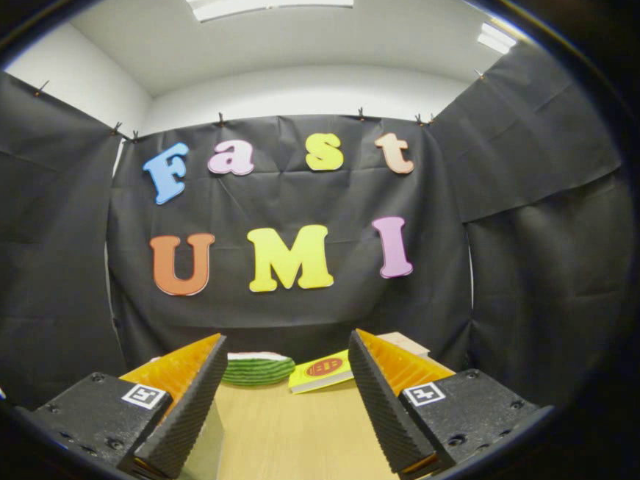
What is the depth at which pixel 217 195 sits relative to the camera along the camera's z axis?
3.632 ft

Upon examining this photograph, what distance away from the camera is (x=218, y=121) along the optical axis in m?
1.242

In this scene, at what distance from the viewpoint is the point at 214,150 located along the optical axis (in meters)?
1.190

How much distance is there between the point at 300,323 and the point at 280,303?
0.133 metres

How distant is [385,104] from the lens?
1.492 metres

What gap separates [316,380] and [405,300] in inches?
24.92

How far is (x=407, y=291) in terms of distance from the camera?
1078 mm

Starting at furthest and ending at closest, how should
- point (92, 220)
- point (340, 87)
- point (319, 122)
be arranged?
point (340, 87), point (319, 122), point (92, 220)

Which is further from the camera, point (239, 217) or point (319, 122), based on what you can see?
point (319, 122)

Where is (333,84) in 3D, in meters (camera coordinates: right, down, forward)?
(0.166, -1.435, 1.567)

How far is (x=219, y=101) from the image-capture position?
1.563 metres

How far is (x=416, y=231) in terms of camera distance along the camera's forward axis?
114.7 centimetres

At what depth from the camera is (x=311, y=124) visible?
1282 millimetres

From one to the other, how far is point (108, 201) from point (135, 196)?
17.9cm

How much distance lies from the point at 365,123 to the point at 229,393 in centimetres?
169.9

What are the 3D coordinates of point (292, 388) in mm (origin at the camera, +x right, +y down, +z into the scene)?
(-69, 521, 605)

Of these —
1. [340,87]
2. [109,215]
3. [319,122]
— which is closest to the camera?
[109,215]

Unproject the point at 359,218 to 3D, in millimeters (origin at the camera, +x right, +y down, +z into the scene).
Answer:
(192, -117, 1147)

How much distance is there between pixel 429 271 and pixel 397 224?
30.9cm

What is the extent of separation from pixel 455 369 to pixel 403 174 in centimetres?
124.0

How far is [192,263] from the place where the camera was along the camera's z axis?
3.253 feet

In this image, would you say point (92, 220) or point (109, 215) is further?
point (109, 215)
